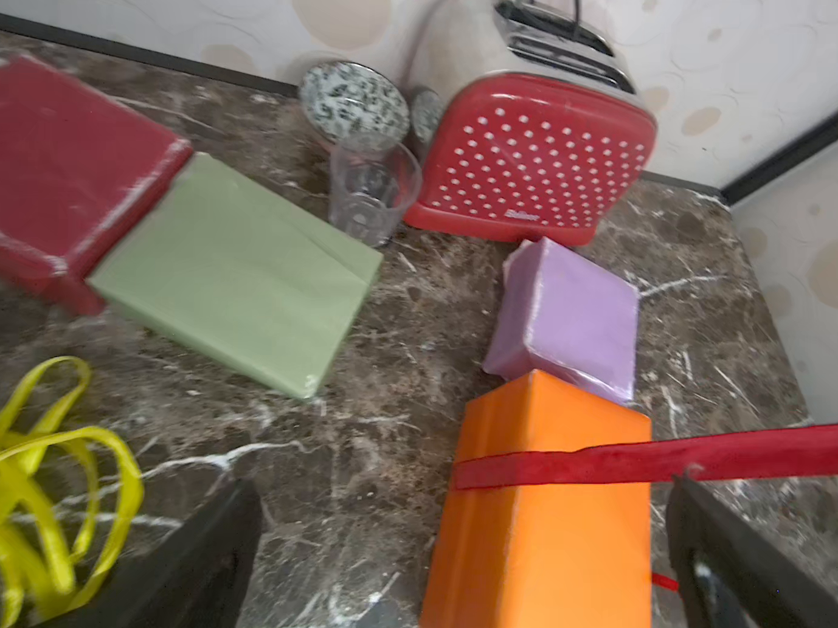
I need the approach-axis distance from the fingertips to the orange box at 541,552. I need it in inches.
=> 3.6 in
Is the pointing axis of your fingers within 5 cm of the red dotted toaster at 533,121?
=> no
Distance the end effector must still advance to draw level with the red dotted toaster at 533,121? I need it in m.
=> 0.330 m
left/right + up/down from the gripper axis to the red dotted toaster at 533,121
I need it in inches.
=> right: 2.6 in, up: 1.3 in
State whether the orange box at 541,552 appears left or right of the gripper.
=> right
